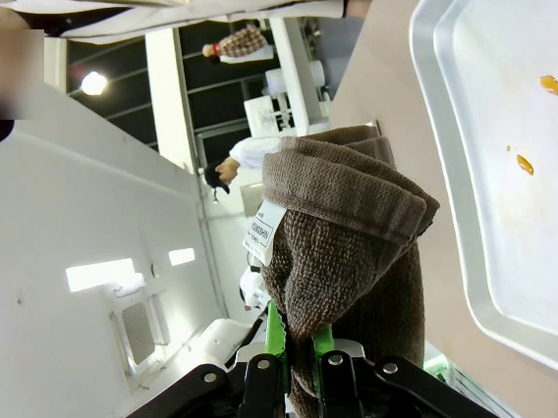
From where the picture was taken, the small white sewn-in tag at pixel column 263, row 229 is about 13 centimeters away.
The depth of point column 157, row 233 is 385 centimeters.
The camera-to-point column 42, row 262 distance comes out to 190 centimeters.
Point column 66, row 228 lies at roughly 224 centimeters from the camera.
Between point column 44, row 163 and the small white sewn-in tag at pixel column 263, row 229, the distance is 258 centimeters.
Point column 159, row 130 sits 509 centimeters from the camera.
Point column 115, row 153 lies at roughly 325 centimeters from the camera.
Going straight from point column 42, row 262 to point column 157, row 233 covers 196 centimeters.
